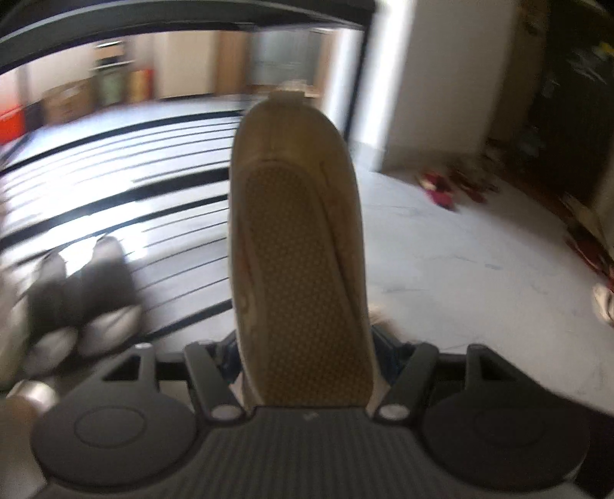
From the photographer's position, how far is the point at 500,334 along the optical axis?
0.488 meters

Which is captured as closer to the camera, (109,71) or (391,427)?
(391,427)

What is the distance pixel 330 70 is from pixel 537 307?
1211 mm

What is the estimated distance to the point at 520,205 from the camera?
1.197 meters

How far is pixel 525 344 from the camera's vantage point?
471 mm

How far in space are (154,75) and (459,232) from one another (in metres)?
2.599

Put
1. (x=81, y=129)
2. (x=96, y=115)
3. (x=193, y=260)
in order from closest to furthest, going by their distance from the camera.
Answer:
(x=193, y=260)
(x=81, y=129)
(x=96, y=115)

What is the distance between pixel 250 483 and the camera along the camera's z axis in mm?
38

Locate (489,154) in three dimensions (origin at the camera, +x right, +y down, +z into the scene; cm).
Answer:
(132.2, -77.0, 164.8)

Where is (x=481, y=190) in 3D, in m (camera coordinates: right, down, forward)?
(0.839, -0.338, 1.158)

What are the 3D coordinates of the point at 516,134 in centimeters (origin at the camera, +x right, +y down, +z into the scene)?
(172.3, -104.1, 170.0)

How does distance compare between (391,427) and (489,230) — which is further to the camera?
(489,230)

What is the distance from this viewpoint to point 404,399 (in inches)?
2.48

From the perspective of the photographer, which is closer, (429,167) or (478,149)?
(429,167)

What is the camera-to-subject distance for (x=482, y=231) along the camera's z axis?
2.743 feet

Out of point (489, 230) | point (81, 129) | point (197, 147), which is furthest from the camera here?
point (81, 129)

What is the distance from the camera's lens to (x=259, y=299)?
9.6cm

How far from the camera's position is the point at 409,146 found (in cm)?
107.3

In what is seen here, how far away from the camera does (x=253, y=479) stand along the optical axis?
0.039m

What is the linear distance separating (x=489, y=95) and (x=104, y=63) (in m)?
2.945

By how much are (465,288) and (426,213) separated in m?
0.333

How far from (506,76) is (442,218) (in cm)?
136.9

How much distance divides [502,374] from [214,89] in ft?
8.515
